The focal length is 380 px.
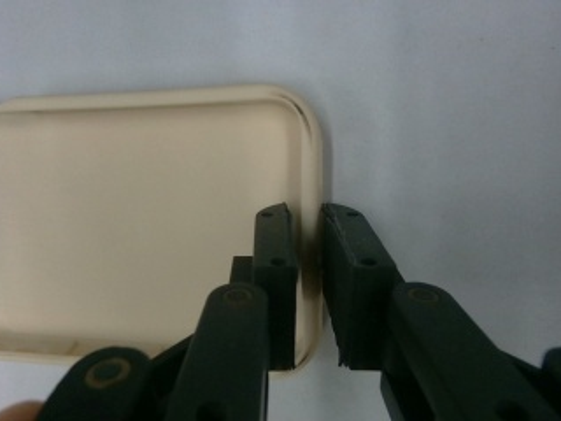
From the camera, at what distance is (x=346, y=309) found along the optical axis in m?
0.074

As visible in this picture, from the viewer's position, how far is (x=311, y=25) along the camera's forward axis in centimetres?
10.2

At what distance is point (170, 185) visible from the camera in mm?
116

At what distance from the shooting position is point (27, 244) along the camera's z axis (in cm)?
12.8

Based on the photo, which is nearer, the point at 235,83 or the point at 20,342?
the point at 235,83

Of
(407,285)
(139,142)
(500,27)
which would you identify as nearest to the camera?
(407,285)

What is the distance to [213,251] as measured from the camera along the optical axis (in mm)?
117

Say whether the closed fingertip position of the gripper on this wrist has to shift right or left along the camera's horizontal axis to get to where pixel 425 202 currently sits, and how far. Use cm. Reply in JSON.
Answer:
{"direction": "right", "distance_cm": 3.1}

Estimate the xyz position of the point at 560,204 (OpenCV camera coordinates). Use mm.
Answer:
(72, -2, 98)

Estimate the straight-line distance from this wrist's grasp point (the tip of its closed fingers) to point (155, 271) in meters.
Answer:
0.050

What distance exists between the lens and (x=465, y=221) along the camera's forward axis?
10.3 cm

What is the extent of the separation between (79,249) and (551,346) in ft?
0.473

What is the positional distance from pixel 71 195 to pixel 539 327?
0.144 meters

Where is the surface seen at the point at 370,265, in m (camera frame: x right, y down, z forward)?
(0.017, 0.010, 0.071)

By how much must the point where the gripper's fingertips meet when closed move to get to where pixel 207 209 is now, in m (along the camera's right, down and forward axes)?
(-0.030, -0.008, 0.001)

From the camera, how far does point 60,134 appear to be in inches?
4.69

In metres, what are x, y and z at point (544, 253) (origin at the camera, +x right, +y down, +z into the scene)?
(0.070, 0.011, 0.101)

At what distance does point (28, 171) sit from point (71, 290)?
0.042m

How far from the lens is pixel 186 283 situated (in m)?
0.120

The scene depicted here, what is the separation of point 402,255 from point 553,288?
4.0cm

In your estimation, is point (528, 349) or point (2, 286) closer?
point (528, 349)

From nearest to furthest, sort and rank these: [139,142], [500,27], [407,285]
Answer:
[407,285], [500,27], [139,142]

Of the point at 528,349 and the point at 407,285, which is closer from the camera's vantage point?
the point at 407,285

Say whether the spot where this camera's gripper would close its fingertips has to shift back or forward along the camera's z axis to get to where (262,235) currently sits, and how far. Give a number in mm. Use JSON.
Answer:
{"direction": "back", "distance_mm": 32}

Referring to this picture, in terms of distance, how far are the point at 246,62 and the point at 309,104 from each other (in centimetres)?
2.1

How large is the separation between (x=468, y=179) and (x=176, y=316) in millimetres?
93

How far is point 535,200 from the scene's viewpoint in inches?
3.91
